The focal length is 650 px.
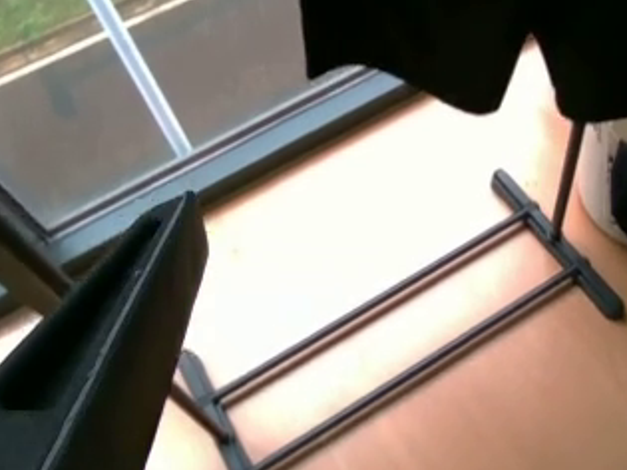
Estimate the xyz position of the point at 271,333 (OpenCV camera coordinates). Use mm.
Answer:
(-79, 194, 1299)

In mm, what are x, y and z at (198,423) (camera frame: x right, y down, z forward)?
(-198, 328, 1160)

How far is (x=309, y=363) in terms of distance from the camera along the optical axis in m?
1.26

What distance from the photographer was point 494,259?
132.4cm

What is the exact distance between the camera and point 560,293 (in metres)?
1.27

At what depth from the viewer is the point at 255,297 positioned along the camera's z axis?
1338 mm

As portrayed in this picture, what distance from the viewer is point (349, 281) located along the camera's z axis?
1334mm

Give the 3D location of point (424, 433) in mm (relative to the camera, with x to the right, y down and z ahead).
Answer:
(208, 369, 1188)

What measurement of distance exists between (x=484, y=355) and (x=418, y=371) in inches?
5.33

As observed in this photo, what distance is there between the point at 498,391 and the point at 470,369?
0.07m

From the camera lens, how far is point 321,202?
1425 mm

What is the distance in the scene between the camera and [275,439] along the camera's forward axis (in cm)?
120.8

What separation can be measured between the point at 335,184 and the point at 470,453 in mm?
633

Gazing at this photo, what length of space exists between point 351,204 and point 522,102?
49.1 centimetres

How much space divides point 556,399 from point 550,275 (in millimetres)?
257

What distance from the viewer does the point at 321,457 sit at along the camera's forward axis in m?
1.19

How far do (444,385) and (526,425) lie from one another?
0.17 m

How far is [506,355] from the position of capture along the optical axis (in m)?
1.23
